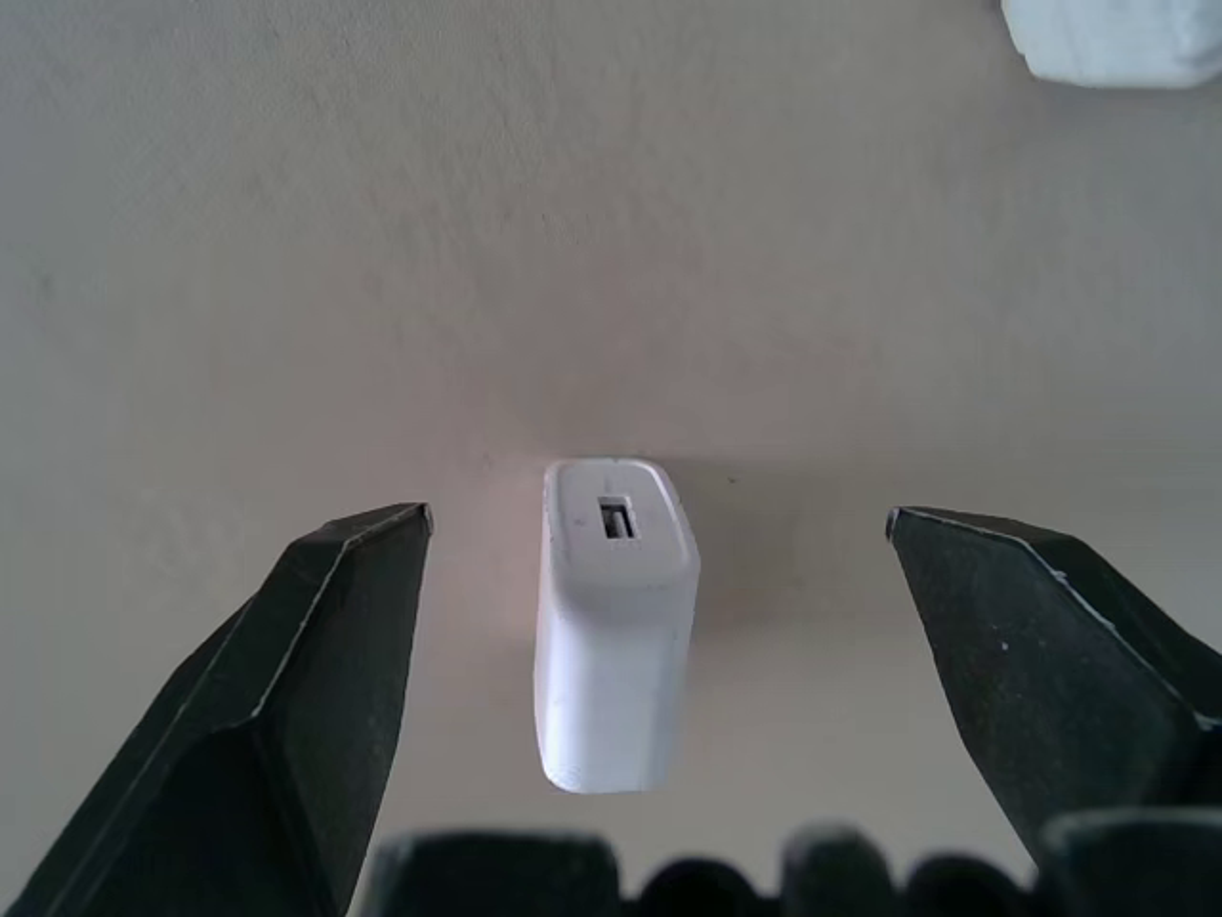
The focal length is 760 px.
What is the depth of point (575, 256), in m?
0.13
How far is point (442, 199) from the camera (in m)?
0.12
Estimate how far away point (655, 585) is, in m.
0.10
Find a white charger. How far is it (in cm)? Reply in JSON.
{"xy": [611, 640], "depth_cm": 10.0}
